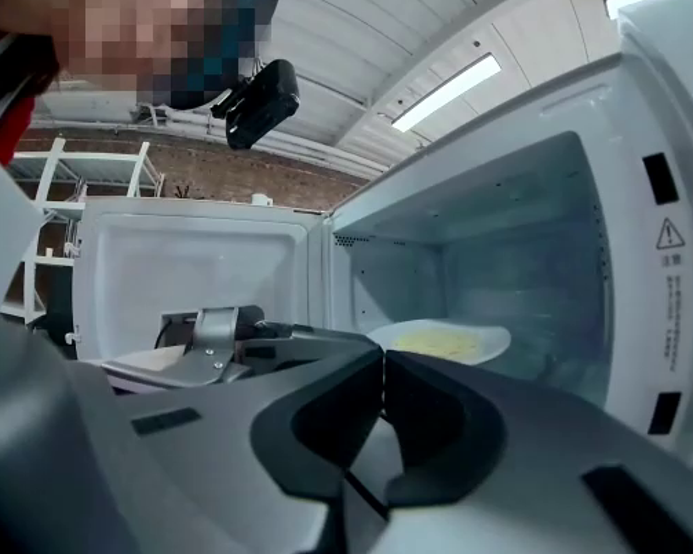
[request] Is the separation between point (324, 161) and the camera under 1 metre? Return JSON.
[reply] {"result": false}
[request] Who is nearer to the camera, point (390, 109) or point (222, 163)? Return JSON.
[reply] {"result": "point (390, 109)"}
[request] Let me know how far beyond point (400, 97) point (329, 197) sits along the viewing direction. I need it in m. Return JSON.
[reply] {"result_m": 1.04}
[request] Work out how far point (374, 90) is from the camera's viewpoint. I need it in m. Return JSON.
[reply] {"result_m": 1.54}
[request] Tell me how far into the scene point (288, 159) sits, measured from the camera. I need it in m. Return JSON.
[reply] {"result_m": 2.35}
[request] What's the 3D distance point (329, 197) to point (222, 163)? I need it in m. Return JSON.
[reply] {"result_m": 1.36}
